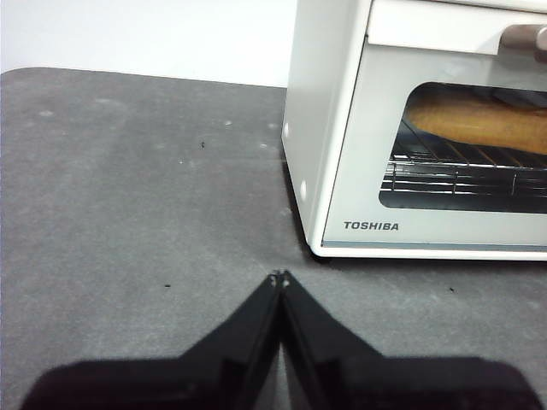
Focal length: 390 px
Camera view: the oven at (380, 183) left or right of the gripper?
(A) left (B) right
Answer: B
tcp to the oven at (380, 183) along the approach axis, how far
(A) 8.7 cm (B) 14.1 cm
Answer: B
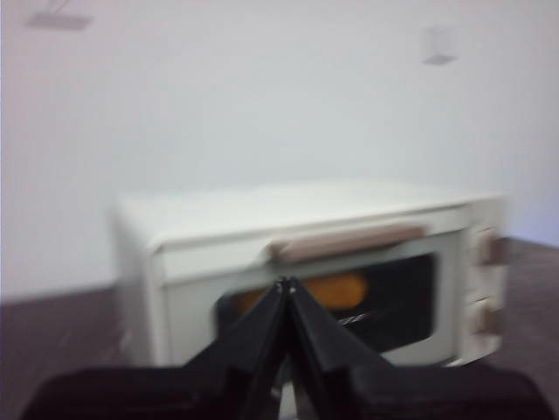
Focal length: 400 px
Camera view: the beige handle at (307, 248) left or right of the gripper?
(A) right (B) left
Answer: A
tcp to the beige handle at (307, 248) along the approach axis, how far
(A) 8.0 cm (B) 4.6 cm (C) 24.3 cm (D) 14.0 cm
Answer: D
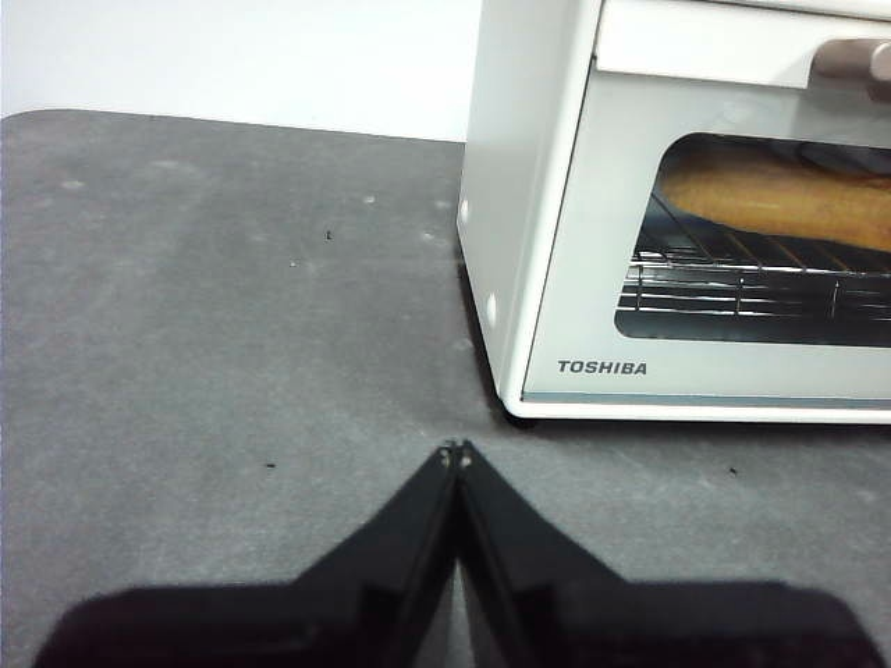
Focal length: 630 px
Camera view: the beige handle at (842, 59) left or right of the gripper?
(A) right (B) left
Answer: A
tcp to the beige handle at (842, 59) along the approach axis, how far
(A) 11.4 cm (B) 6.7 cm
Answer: A
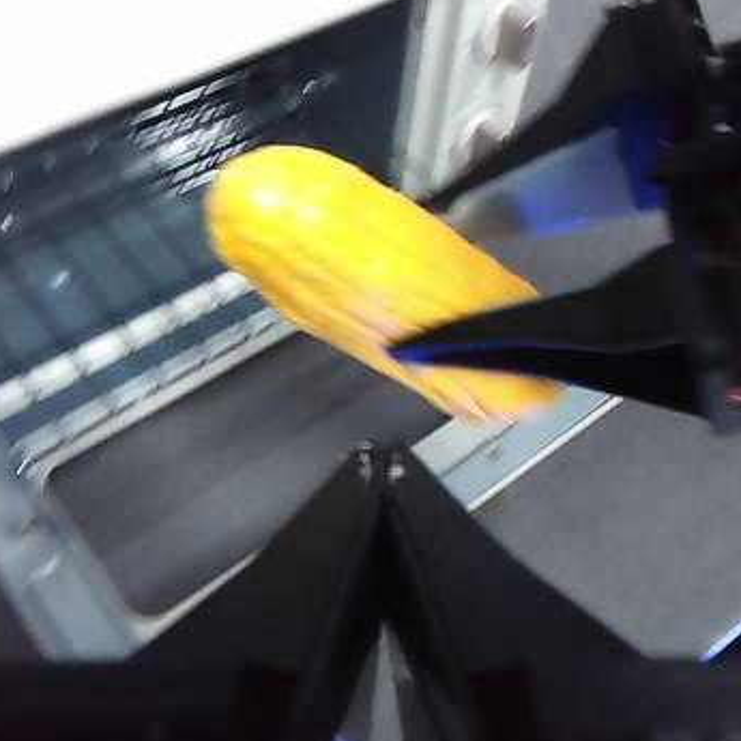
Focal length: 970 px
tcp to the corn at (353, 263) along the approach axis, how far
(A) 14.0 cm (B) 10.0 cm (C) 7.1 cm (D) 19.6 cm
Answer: A
